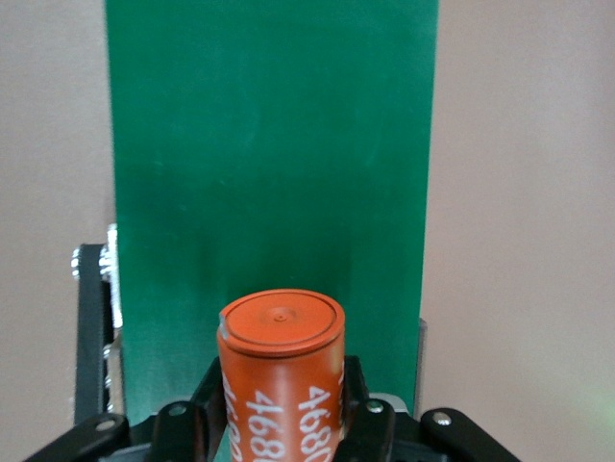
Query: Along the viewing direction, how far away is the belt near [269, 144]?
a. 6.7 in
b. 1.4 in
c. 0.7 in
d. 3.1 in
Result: a
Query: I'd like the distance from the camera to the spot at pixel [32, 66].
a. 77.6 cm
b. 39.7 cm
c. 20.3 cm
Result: c
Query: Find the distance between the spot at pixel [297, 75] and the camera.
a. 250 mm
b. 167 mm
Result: b
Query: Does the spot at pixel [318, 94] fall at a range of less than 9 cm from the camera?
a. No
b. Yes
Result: a
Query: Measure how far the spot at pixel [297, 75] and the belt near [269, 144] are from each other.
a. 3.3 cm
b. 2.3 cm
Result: a
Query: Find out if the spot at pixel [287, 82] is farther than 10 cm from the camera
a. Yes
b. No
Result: a
